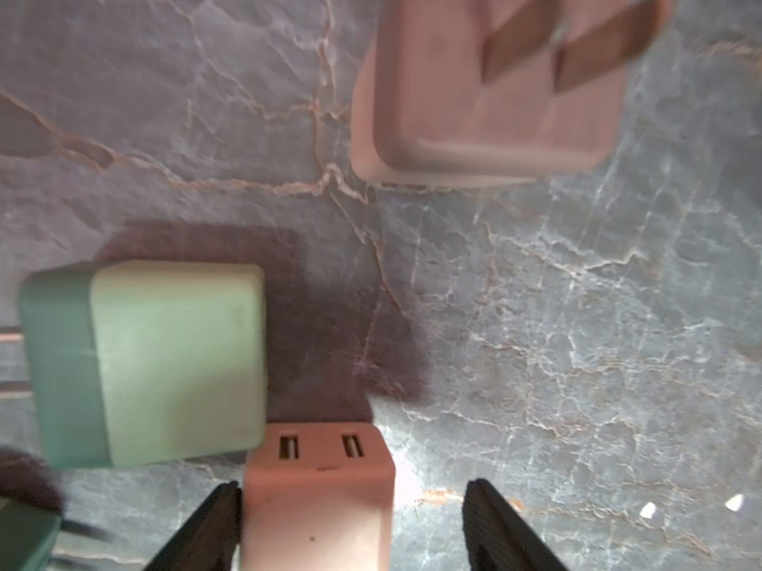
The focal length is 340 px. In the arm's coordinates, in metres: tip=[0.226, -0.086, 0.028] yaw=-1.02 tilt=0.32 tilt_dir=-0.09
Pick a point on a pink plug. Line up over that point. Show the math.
Pink plug: at (316, 518)
Going straight down, the gripper lands at: (353, 496)
Offset right in the image ≈ -0.011 m
Offset up in the image ≈ 0.002 m
Image right, in the arm's axes = (cos(yaw), sin(yaw)) = (cos(-1.02), sin(-1.02)) = (0.523, -0.852)
Image up, in the arm's axes = (-sin(yaw), cos(yaw)) = (0.852, 0.523)
Move = offset right × image right + offset up × image up = -0.011 × (0.523, -0.852) + 0.002 × (0.852, 0.523) = (-0.004, 0.010) m
New position = tip + move = (0.226, -0.086) + (-0.004, 0.010) = (0.222, -0.076) m
Distance to move = √((-0.004)² + 0.010²) = 0.011 m
Lined up before the move (within 0.02 m)? 0.011 < 0.02, so yes
